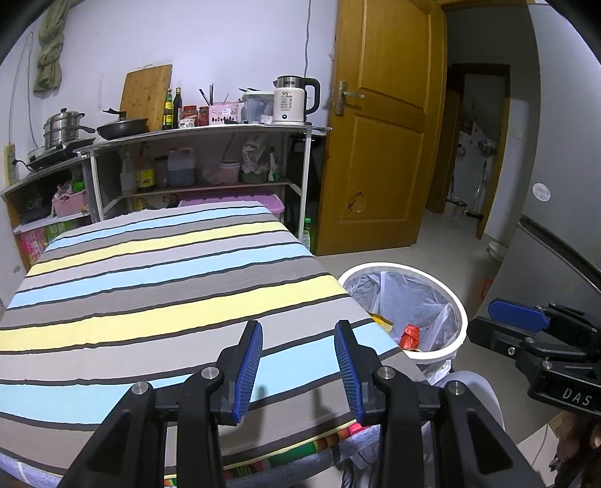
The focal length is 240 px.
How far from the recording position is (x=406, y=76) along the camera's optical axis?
1051mm

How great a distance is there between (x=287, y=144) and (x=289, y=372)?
139.0cm

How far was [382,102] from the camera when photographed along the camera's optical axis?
3.586 feet

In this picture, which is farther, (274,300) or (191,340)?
(274,300)

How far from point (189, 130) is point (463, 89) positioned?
3.09 meters

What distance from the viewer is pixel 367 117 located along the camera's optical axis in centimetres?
111.5

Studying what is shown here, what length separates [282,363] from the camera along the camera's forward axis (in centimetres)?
20.7

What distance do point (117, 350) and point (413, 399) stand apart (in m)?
0.27

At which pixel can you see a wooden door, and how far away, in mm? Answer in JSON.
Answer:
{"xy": [386, 119], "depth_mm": 1149}

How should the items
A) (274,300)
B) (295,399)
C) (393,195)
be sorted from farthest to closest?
1. (393,195)
2. (274,300)
3. (295,399)

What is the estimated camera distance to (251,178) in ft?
4.24

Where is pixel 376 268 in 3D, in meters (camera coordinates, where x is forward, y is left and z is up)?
(0.468, -0.153, -0.048)

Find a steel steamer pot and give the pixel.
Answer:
(64, 129)

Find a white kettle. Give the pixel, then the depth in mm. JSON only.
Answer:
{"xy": [289, 103], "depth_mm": 909}

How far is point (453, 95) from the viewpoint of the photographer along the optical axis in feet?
6.73

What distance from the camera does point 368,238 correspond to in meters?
1.48

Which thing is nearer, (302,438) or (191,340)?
(302,438)

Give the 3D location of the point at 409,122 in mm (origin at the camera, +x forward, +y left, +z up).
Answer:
(1198, -637, 732)

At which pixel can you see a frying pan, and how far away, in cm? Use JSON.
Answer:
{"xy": [121, 129], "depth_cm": 80.8}

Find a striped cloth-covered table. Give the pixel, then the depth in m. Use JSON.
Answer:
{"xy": [154, 303], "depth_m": 0.256}

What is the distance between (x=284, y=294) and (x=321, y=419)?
0.556ft

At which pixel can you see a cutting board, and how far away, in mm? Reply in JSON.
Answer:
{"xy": [146, 95], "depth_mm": 959}

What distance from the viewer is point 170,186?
1.19 metres
